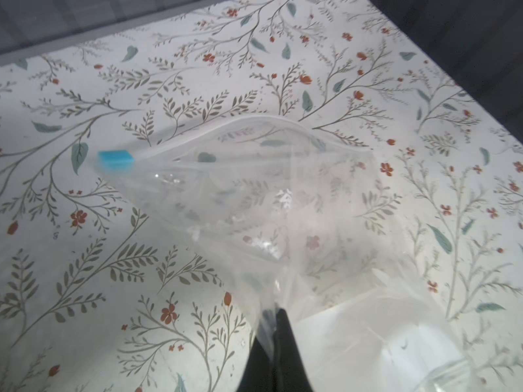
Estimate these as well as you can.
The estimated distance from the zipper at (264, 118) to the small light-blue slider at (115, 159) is 0.159 metres.
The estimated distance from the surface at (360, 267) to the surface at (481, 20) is 0.407 metres.
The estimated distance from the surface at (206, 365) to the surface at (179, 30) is 0.355 metres.
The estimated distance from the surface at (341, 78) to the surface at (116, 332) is 0.356 metres.
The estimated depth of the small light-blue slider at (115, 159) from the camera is 0.223 metres.
